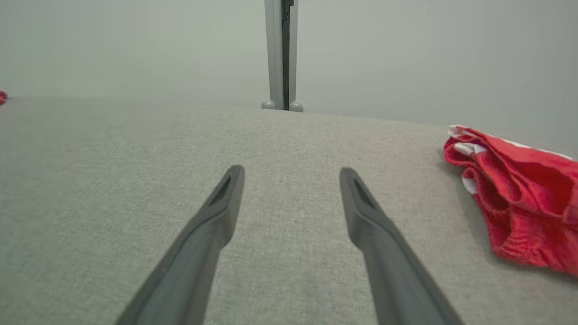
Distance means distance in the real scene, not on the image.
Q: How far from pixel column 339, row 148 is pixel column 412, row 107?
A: Roughly 439 millimetres.
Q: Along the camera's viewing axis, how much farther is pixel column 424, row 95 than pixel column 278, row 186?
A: Roughly 361 millimetres.
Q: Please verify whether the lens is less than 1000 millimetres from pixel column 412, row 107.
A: Yes.
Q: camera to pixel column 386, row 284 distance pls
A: Roughly 62 millimetres.
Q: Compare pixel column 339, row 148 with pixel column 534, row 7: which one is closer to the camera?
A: Pixel column 339, row 148.
